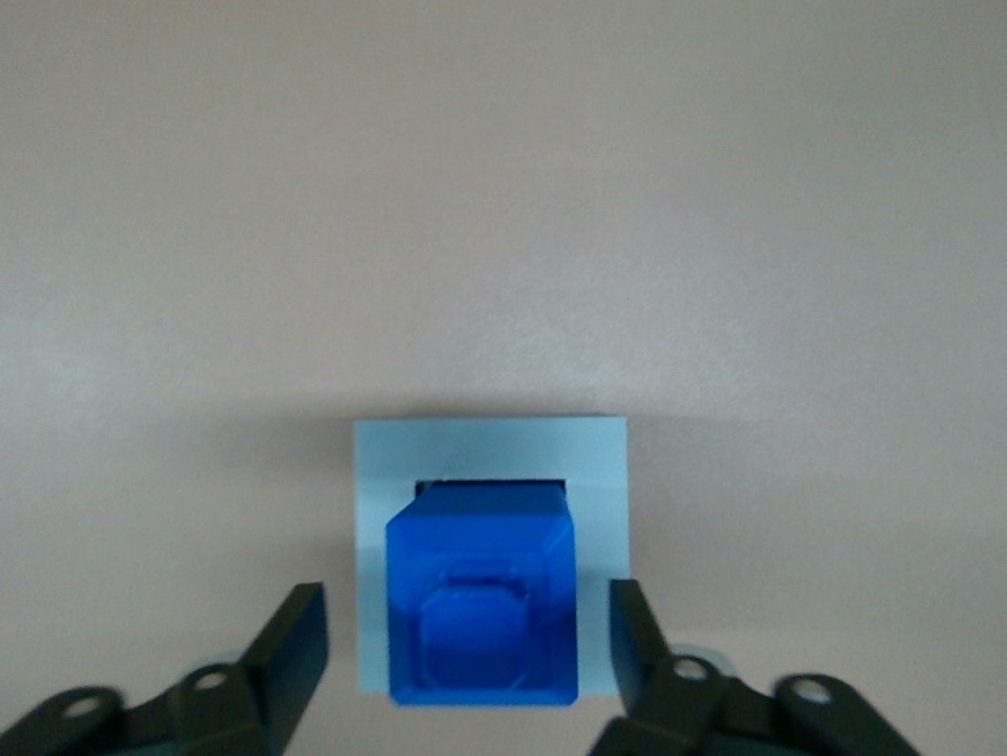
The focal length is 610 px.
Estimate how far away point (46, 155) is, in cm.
29.0
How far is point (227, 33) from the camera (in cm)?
28.9
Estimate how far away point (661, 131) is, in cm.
28.0
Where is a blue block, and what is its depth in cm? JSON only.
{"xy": [480, 552], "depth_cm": 14.3}
